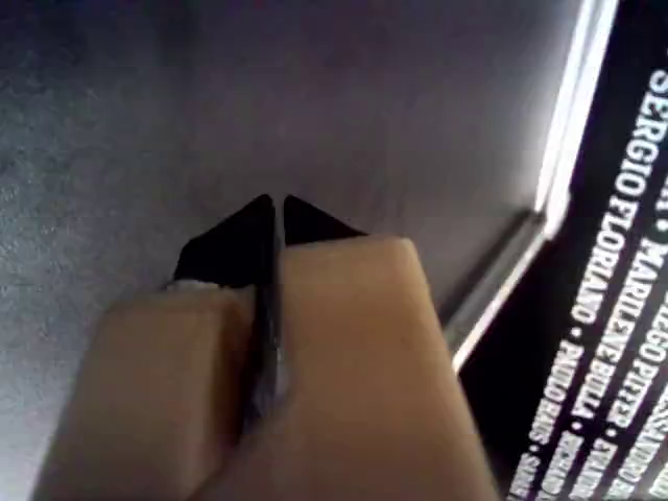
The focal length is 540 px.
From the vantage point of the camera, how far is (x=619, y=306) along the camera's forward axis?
2.148 feet

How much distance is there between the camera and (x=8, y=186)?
0.568 ft

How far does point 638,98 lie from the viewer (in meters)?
0.52

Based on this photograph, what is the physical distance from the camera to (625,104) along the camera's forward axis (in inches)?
20.88

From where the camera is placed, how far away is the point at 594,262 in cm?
64.4

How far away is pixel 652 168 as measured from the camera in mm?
548

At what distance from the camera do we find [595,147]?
1.869 ft

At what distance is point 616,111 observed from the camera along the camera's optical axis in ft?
1.77

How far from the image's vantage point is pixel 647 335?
2.135 feet

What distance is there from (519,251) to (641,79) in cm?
20.3

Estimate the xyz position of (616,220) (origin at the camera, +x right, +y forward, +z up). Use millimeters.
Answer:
(306, 600, 58)

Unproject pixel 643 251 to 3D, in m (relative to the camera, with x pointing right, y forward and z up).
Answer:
(0.337, 0.600, 0.024)

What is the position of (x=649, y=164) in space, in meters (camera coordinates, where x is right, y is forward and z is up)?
(0.314, 0.547, 0.111)
